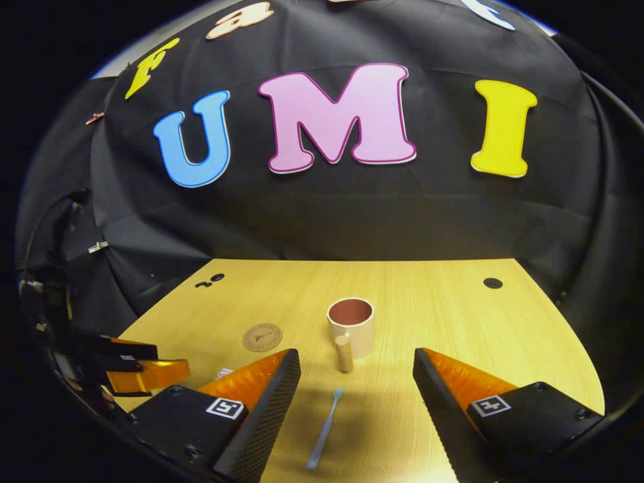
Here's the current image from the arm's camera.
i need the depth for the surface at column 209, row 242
74.7 cm.
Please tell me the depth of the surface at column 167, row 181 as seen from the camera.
61.4 cm.
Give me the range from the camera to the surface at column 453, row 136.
41.9 cm.
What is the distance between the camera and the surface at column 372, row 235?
61.9 cm.
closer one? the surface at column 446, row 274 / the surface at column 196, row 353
The surface at column 196, row 353.
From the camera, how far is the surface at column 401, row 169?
49.8 cm.
